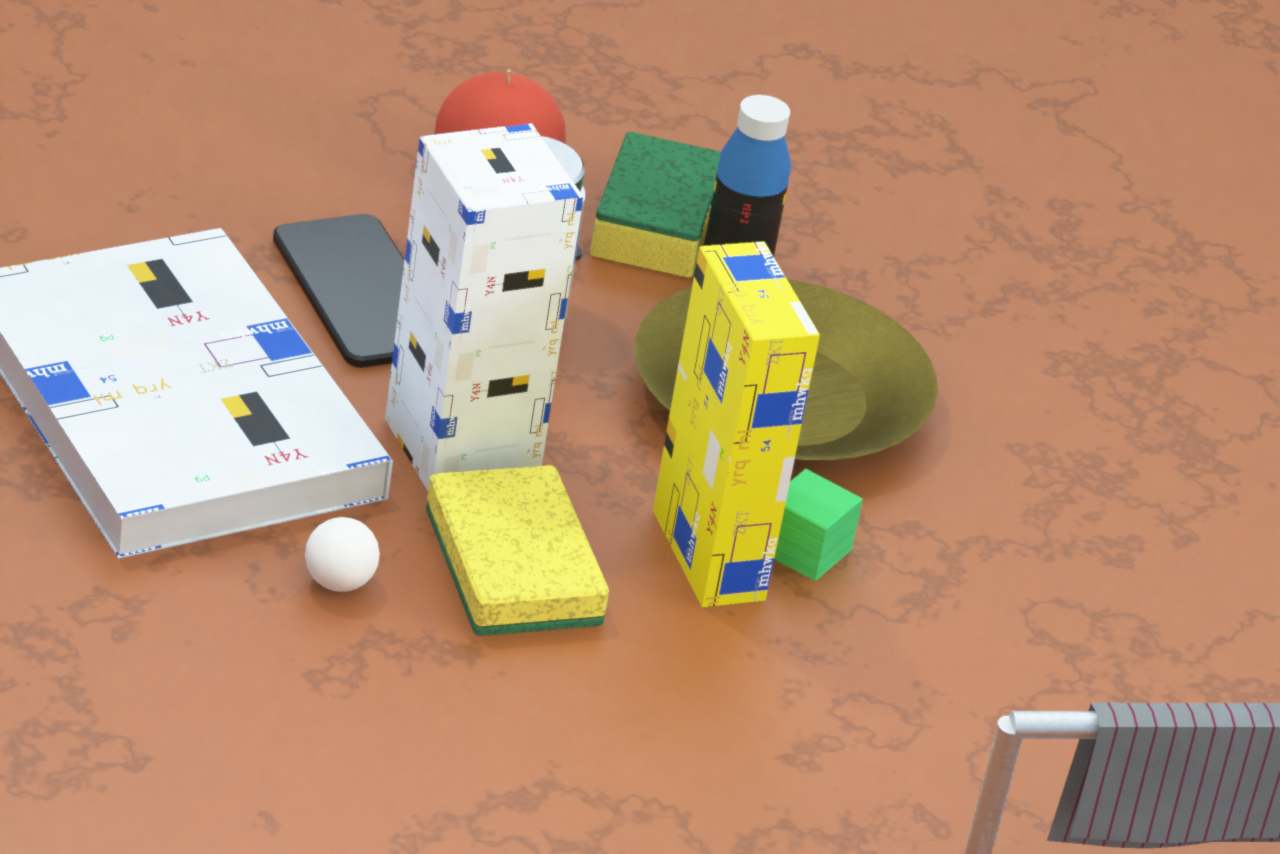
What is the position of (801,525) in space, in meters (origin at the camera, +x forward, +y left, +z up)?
(2.104, -0.089, -0.055)

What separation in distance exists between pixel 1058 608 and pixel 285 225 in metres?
0.54

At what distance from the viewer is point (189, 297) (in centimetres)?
220.3

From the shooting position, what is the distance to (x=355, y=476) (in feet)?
6.90

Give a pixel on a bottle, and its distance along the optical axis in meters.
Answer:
(752, 177), 2.285 meters

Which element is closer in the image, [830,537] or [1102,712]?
[1102,712]

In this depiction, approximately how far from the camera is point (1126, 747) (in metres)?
1.78

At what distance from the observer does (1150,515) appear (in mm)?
2210

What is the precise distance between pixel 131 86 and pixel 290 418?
39.2 centimetres

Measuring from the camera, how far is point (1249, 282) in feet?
7.95

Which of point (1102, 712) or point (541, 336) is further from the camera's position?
point (541, 336)

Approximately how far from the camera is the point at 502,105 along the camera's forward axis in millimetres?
2333

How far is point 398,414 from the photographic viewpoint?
7.085 feet

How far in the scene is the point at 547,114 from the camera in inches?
92.32

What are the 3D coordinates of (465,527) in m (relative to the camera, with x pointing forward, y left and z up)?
(2.072, 0.095, -0.055)

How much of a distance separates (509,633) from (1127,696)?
34.0cm

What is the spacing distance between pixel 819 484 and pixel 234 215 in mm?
434

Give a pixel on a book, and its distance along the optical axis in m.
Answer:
(180, 394), 2.128 m

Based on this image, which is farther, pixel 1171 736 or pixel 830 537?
pixel 830 537
